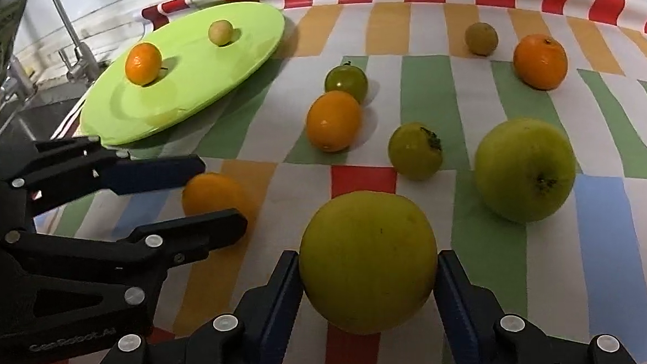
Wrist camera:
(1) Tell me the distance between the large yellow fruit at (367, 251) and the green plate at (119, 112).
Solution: Approximately 0.280 m.
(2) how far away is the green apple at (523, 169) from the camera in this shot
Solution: That's 0.132 m.
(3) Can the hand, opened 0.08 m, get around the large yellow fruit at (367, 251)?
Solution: yes
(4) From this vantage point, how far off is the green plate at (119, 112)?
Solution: Roughly 0.246 m from the viewpoint.
